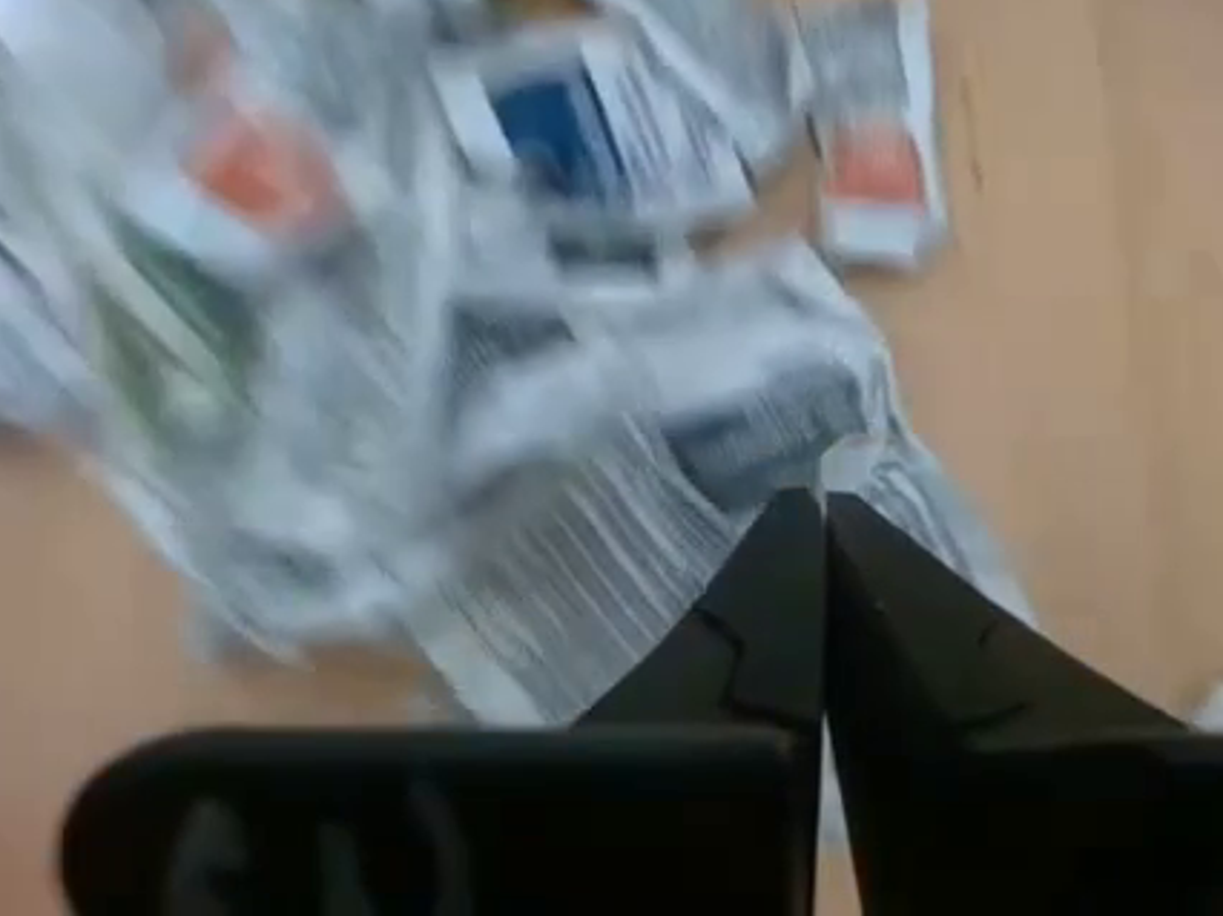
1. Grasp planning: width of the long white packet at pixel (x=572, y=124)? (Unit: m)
Width-wise, the long white packet at pixel (x=572, y=124) comes in at 0.041 meters.
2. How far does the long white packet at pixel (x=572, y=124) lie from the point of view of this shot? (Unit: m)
The camera sees the long white packet at pixel (x=572, y=124) at a depth of 0.169 meters.
